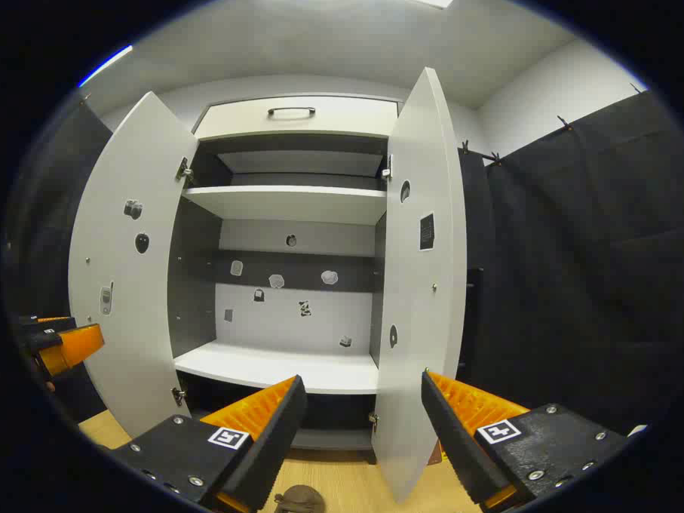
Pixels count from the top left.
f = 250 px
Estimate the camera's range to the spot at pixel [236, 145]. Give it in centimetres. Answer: About 59.1 cm.
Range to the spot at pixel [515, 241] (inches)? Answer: Estimated at 40.4 in.
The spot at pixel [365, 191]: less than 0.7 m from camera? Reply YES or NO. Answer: YES
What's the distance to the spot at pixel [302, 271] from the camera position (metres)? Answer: The spot at pixel [302, 271] sits about 0.775 m away.
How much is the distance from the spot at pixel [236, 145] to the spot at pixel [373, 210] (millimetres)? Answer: approx 463 mm
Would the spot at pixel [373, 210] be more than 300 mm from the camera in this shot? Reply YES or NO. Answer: YES
